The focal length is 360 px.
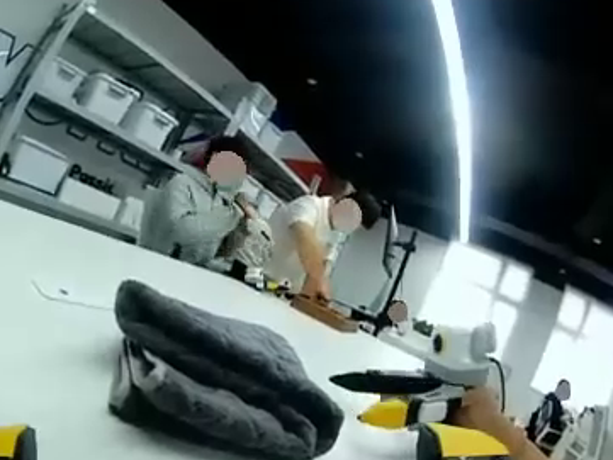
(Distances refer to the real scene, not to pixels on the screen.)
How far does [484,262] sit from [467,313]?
910 mm

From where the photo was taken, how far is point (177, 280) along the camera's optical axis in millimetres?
794

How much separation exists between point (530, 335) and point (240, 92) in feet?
18.050

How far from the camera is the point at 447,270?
5898 mm

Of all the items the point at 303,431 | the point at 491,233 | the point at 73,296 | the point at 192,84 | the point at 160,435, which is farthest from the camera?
the point at 491,233

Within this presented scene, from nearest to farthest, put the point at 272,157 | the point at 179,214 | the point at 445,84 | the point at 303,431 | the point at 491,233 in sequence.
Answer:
the point at 303,431, the point at 179,214, the point at 445,84, the point at 272,157, the point at 491,233

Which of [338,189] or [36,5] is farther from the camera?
[338,189]

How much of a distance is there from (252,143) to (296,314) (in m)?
2.193

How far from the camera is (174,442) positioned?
0.579 feet

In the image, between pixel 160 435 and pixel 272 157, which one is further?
pixel 272 157

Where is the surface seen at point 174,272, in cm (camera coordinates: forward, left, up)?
(89.5, 34.7, -11.0)

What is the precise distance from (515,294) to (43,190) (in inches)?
250.80

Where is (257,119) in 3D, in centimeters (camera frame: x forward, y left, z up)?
(307.1, 40.2, 98.5)

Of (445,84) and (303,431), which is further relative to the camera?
(445,84)

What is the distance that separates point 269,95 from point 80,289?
9.903 feet

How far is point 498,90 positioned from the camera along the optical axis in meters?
2.531

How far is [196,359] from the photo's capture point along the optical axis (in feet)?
0.690

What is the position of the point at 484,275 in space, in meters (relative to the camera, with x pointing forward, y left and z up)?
(5.590, -3.101, -0.669)

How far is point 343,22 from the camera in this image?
8.179 ft

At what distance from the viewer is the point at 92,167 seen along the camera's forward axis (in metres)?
2.392

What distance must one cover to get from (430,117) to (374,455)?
3531 millimetres

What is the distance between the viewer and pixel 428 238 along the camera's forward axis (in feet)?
20.466

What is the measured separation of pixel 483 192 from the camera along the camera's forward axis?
433.3cm
